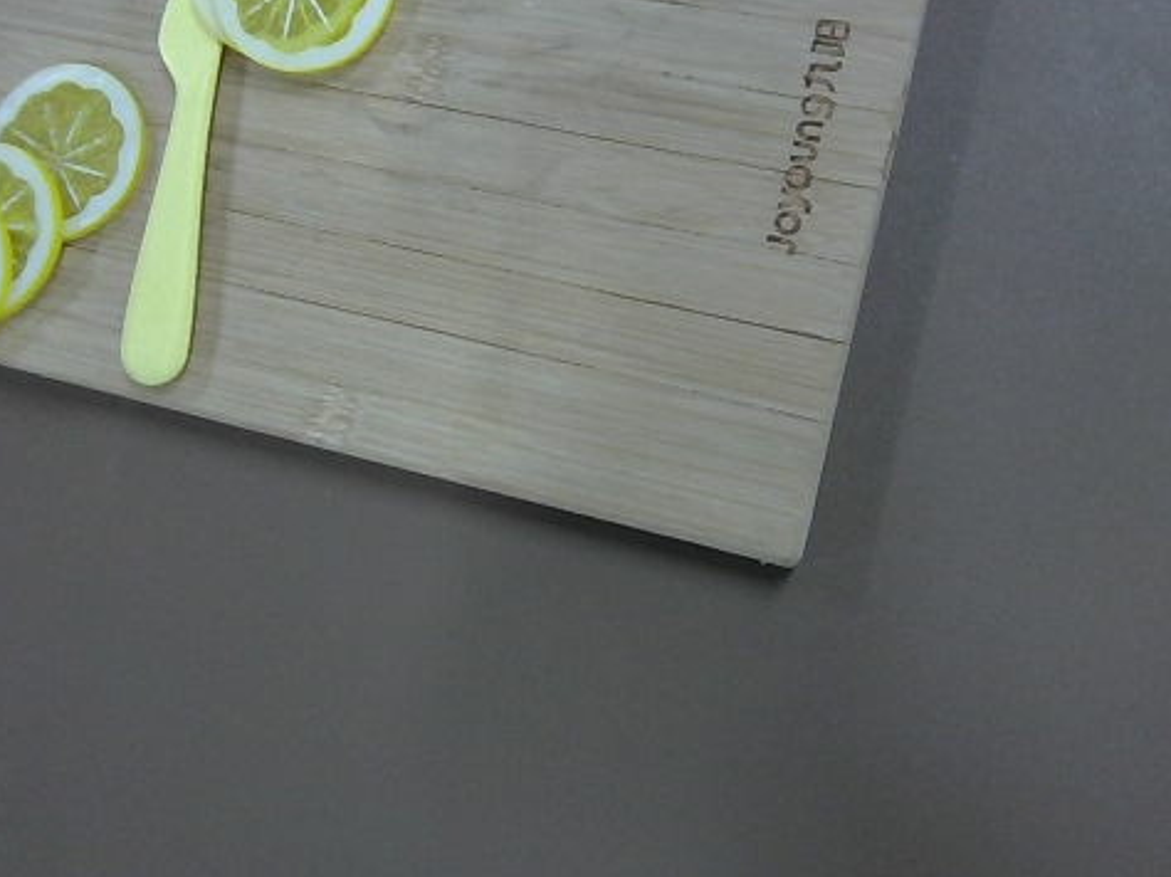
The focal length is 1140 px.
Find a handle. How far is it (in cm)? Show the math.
Location: (156, 334)
Edges: (151, 385), (185, 75)
Size in the image = sqrt((185 - 151)**2 + (385 - 75)**2) = 312 px
Actual size ~ 9.8 cm
Distance from the camera = focal length * actual size / size in the image = 1140 * 9.8 / 312 = 35.8 cm
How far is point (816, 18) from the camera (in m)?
0.33
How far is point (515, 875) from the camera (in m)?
0.33
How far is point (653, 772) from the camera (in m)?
0.33
